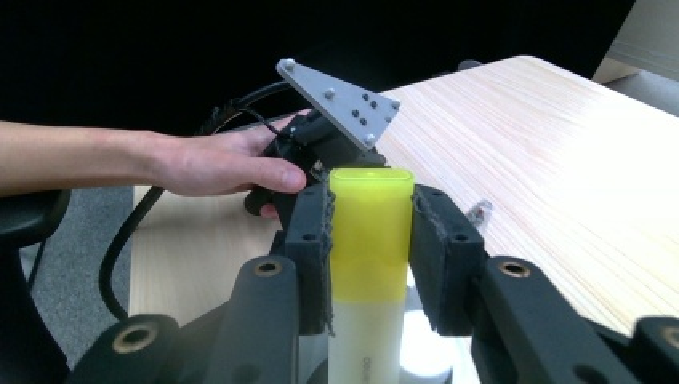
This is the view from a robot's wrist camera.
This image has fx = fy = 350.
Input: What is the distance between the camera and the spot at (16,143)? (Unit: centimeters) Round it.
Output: That's 25 cm.
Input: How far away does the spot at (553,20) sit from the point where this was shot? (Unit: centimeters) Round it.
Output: It's about 101 cm away.
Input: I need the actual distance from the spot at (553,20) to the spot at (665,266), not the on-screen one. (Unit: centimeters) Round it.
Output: Approximately 100 cm.
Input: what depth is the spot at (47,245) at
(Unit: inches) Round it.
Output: Around 48 in.
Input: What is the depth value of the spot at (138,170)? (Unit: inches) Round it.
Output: Close to 10 in.
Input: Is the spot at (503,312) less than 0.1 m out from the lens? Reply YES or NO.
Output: YES
